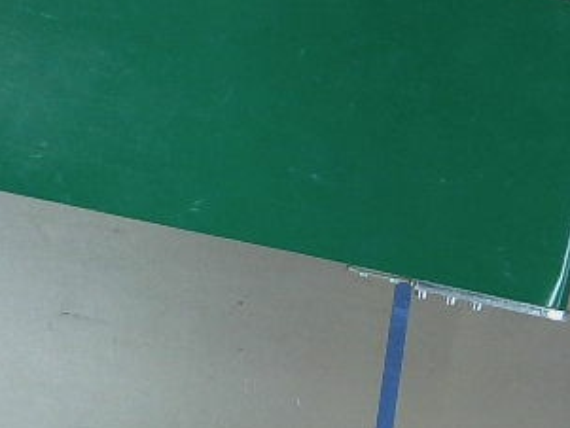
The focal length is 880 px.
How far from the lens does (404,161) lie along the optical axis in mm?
429

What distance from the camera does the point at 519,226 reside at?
42.5 centimetres

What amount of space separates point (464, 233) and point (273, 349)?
0.472 ft

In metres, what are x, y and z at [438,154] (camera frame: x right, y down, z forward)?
(0.076, -0.029, 0.427)

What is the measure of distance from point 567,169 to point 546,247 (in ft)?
0.13

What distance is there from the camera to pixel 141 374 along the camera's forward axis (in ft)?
1.69

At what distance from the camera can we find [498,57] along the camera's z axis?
42.3 cm

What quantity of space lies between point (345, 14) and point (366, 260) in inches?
4.78

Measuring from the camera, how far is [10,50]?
44.1 cm

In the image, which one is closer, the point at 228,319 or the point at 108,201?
the point at 108,201

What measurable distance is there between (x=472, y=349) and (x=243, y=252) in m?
0.14

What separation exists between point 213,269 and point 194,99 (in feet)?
0.38

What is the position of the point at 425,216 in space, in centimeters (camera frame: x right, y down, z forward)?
(6.9, 0.1, 42.9)

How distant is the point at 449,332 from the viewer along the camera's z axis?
19.78 inches

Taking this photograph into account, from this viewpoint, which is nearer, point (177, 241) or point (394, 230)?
point (394, 230)

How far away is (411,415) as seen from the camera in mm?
507

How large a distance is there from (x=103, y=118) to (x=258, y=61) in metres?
0.08

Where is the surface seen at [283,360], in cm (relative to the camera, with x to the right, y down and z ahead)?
(-0.1, 8.6, 51.0)

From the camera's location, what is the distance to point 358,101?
1.409ft

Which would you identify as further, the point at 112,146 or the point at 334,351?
the point at 334,351

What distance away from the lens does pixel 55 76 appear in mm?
440
